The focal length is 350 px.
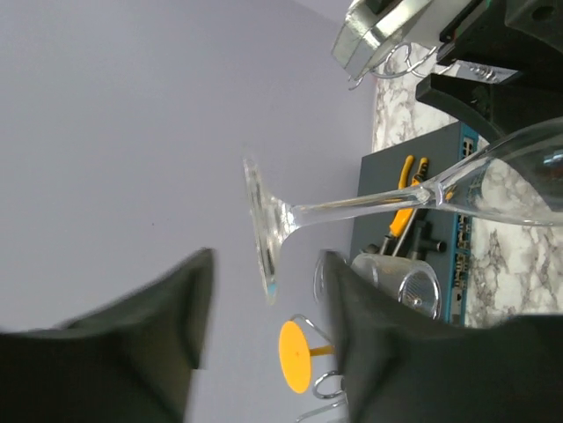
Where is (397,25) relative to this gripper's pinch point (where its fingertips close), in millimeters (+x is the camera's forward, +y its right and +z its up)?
(9, 59, 106)

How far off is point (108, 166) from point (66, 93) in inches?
5.94

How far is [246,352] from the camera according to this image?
71.2 cm

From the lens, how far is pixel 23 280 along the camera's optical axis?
571 millimetres

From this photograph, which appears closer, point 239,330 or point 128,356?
point 128,356

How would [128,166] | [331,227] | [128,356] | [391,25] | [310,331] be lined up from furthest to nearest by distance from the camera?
[331,227], [128,166], [310,331], [391,25], [128,356]

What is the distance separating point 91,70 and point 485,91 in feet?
2.286

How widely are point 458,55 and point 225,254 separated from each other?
1.968 ft

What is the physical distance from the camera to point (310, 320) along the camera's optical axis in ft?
2.564

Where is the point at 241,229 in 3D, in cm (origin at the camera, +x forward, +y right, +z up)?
(74.3, -9.2, -2.9)

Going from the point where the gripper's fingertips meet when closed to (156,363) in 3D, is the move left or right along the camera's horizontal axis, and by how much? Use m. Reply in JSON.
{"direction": "left", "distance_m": 0.024}

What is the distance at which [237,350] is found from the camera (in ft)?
2.311

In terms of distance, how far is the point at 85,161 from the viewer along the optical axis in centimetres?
63.1

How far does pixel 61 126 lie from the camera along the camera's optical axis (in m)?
0.621

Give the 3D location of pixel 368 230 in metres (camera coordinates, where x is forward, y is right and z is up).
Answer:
(0.781, 0.190, -0.033)

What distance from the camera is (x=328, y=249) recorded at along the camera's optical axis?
0.824 metres

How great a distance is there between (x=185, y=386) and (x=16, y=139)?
0.676 metres

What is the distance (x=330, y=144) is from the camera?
866 millimetres

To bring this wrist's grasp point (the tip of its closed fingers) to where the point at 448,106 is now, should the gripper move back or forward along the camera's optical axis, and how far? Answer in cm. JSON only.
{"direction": "forward", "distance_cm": 6.0}

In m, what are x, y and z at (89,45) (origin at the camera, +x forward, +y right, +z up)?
(0.658, -0.377, 0.329)

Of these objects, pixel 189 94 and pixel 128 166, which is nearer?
pixel 128 166

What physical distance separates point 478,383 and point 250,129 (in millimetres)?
777

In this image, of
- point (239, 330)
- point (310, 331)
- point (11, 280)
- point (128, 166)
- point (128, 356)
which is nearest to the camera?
point (128, 356)

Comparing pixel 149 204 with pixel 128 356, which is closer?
pixel 128 356

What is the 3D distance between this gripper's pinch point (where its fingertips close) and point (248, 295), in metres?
0.605

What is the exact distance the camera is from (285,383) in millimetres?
736

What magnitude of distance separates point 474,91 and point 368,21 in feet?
0.291
